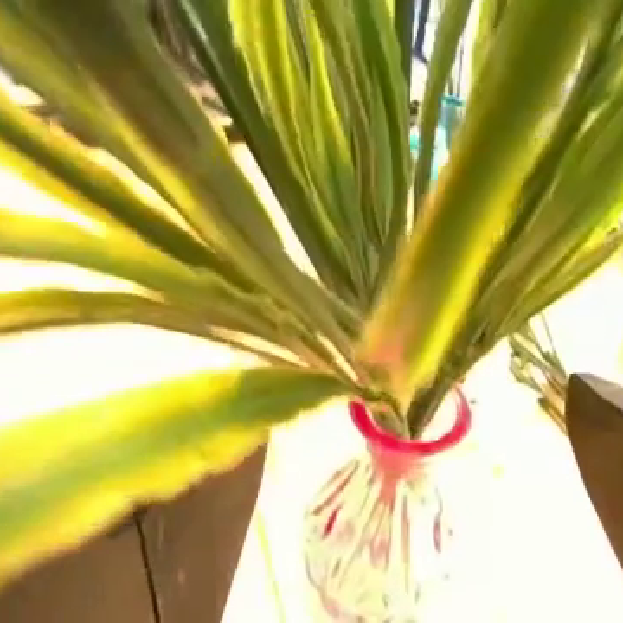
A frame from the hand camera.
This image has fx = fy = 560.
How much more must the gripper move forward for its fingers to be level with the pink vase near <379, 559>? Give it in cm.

4.6

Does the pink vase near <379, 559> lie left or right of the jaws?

left

